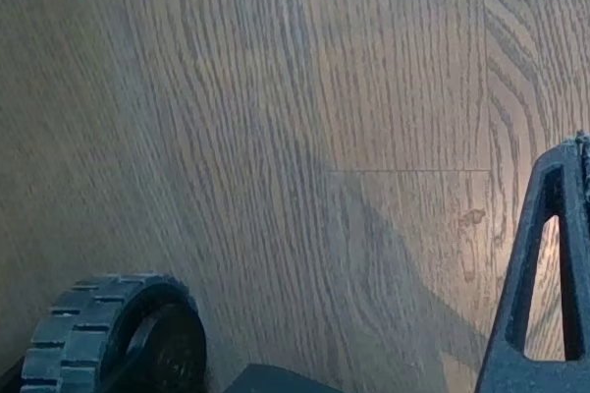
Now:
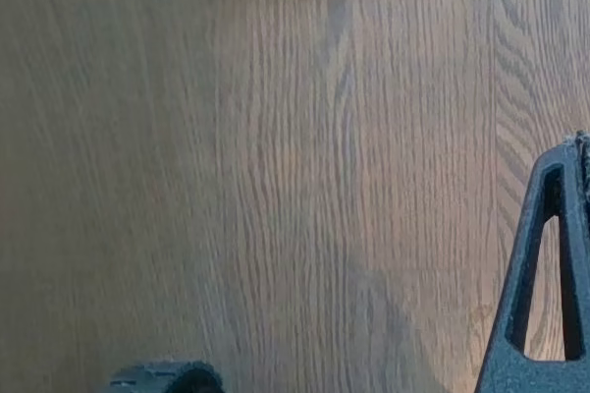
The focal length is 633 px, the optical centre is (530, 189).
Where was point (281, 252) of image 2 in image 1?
[232, 151]
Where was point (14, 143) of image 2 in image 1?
out of view
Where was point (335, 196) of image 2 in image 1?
[288, 85]
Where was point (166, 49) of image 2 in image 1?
out of view
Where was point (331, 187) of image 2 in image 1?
[282, 74]
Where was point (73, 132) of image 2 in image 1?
out of view
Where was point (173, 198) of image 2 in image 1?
[90, 89]
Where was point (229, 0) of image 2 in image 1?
out of view
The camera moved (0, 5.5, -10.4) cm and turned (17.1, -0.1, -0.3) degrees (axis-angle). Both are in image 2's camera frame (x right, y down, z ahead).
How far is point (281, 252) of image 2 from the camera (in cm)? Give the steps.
Match in image 1: (232, 151)
Lens distortion: small
With the camera's turn undone = (232, 151) rotated by (-17.1, 0.1, 0.3) degrees = (225, 341)
Parallax in y = 341 − 252 = 89 px
Pixels from centre = 341 − 189 = 152 px
Depth = (focal length × move down − pixels from centre × move ahead) ÷ parallax = (633 × 5.5 − 152 × (-10.4)) ÷ 89 = (3481.5 − (-1580.8)) ÷ 89 = 5062.3 ÷ 89 = 56.9 cm
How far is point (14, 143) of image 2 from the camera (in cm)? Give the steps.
Match in image 1: out of view, so can't triangulate
Depth by eye ≈ 56.7 cm
